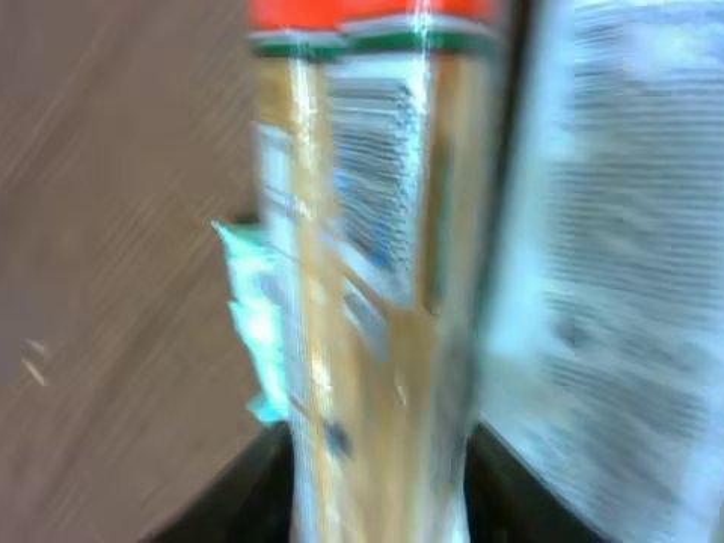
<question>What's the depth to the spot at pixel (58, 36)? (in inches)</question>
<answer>About 8 in from the camera.</answer>
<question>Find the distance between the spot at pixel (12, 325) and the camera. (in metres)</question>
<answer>0.28 m from the camera.</answer>
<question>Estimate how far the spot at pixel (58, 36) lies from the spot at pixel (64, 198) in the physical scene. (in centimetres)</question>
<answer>Around 7 cm.</answer>
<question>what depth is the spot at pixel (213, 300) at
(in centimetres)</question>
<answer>It's about 22 cm away.</answer>
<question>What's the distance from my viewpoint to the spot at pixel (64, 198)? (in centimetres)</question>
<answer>Looks like 24 cm.</answer>
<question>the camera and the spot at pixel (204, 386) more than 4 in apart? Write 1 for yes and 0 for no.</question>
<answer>1</answer>
